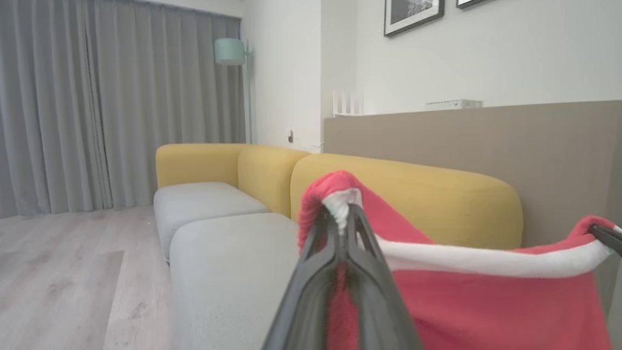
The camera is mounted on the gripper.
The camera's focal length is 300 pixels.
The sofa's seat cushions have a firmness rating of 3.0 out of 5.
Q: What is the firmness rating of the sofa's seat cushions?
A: 3.0 out of 5
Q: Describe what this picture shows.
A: Gripper jaws hold up a piece of red fabric with a white band in a living room with a yellow and grey sofa, grey curtains and a floor lamp.
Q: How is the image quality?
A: The room is evenly lit, but the picture looks a little soft and hazy.
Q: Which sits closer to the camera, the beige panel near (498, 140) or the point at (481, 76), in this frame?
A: the beige panel near (498, 140)
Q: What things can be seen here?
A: Sofa, curtains, floor lamp, framed pictures, red and white fabric, gripper, white router-like device
